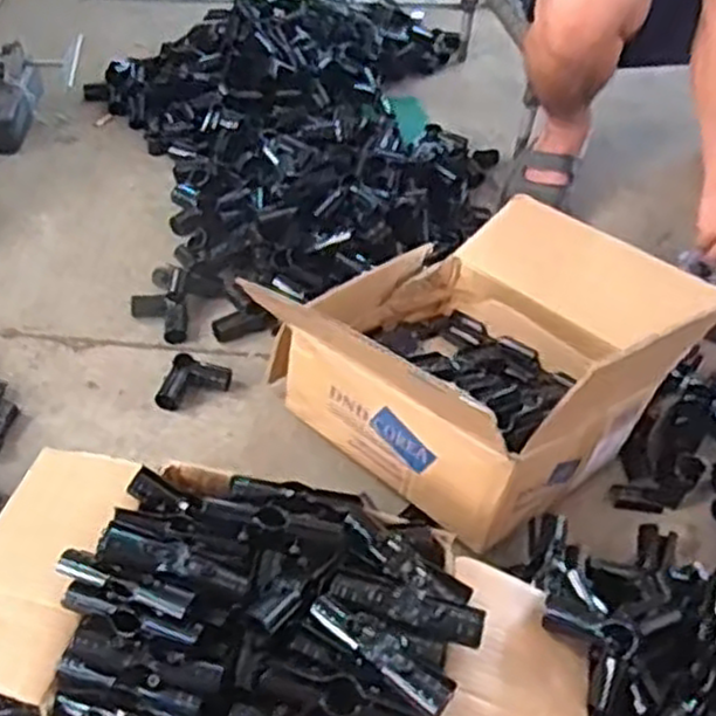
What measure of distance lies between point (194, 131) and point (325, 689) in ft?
3.653

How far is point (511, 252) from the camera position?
120.3cm

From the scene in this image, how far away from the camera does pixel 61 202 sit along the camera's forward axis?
1379mm

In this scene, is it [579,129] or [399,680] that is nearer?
[399,680]

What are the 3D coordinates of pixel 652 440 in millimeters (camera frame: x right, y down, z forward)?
(353, 103, 1141)

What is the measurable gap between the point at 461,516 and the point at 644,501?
0.962ft

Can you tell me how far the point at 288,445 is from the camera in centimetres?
109.4

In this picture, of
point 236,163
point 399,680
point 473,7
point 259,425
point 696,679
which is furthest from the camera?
point 473,7

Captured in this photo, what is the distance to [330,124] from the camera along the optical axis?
1.483m

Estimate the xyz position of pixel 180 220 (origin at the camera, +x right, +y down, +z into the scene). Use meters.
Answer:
(-0.292, -0.226, 1.365)

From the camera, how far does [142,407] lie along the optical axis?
1084 millimetres

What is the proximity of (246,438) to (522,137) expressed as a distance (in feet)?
2.814

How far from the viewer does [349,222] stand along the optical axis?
4.131 ft

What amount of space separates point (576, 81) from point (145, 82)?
784mm

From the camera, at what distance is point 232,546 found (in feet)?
2.590

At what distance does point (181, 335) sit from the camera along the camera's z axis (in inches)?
46.24

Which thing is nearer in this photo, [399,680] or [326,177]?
[399,680]

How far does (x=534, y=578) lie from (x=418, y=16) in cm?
138.9

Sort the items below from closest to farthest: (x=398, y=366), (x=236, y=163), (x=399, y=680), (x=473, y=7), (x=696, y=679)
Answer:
(x=399, y=680) → (x=696, y=679) → (x=398, y=366) → (x=236, y=163) → (x=473, y=7)

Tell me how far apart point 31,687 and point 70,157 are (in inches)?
41.84

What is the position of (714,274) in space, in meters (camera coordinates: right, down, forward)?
(0.509, -0.122, 1.382)

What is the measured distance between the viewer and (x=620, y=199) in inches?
62.41

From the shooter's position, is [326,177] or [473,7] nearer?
[326,177]
